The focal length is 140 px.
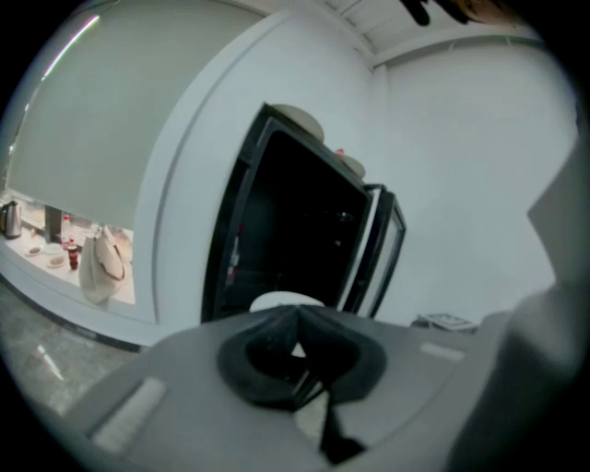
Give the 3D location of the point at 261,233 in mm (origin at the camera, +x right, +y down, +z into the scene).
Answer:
(-141, -9, 537)

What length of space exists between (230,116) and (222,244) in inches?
22.68

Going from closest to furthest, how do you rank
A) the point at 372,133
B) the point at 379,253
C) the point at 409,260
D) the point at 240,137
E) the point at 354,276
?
the point at 379,253
the point at 354,276
the point at 240,137
the point at 409,260
the point at 372,133

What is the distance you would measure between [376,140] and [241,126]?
33.90 inches

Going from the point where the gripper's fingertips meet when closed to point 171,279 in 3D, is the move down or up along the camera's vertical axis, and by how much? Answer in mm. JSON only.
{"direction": "down", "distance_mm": 123}

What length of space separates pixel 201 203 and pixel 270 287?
0.45 metres

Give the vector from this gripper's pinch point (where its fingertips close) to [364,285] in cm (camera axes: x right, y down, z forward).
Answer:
(17.7, 8.3, 23.8)

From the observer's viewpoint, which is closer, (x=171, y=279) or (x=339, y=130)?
(x=171, y=279)

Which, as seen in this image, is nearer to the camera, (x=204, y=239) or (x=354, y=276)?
(x=354, y=276)

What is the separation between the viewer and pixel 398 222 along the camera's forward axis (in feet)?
1.62

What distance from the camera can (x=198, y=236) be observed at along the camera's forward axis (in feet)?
1.54

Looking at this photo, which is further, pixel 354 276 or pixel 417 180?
pixel 417 180

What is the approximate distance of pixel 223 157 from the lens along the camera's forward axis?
1.506 feet

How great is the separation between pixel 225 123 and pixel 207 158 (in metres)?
0.16

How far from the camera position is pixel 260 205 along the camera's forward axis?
51.2 cm

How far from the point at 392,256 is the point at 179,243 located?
923 mm

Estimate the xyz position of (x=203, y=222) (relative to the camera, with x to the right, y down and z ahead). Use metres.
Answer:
(-0.357, -0.051, 0.469)

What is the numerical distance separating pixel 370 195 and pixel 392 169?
539 mm

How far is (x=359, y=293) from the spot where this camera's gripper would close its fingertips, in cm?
31.4

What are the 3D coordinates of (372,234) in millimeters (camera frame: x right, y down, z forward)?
(210, -4, 357)

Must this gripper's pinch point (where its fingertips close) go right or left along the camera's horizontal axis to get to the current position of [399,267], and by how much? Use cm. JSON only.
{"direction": "right", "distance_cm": 49.5}

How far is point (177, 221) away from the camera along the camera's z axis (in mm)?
420

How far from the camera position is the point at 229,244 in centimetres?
19.3

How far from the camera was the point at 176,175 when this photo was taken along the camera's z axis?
388mm

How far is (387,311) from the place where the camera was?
575 millimetres

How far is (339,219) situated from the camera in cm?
40.9

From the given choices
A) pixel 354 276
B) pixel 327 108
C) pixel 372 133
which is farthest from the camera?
pixel 372 133
